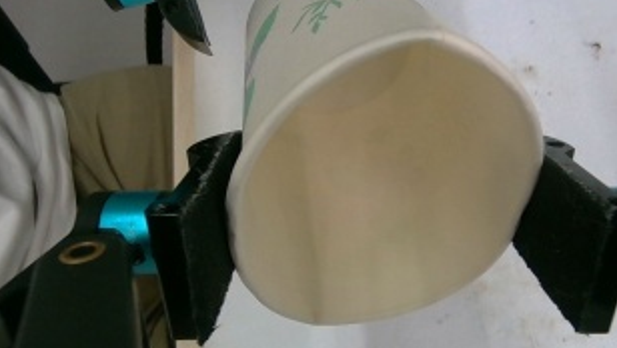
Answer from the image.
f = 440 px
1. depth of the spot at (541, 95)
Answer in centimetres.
26.0cm
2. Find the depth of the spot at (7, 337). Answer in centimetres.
6.6cm
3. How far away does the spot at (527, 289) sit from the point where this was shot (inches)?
8.6in
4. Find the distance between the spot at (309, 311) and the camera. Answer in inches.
3.8in
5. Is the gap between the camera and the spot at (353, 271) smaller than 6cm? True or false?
false
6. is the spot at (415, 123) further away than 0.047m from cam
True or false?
true
